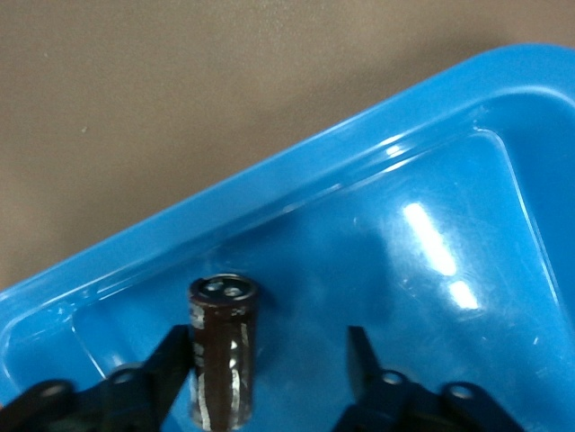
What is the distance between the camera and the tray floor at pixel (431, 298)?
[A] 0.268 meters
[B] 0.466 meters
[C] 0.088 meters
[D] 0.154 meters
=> [D]
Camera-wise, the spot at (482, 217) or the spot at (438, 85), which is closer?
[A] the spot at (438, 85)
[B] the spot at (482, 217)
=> [A]
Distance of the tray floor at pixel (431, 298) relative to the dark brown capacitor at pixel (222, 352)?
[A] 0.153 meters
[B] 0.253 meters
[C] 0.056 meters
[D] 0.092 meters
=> [D]
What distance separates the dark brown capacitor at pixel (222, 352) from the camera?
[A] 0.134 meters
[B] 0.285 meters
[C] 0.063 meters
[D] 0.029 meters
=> [A]
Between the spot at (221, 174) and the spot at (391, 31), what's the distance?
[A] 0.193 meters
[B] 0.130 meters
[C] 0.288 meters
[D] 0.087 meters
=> [D]
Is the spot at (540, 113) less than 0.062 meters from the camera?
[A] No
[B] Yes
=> [A]
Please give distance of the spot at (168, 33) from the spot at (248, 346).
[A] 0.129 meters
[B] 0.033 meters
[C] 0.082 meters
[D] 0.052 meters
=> [A]
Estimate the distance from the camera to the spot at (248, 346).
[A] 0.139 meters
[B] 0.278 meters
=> [A]
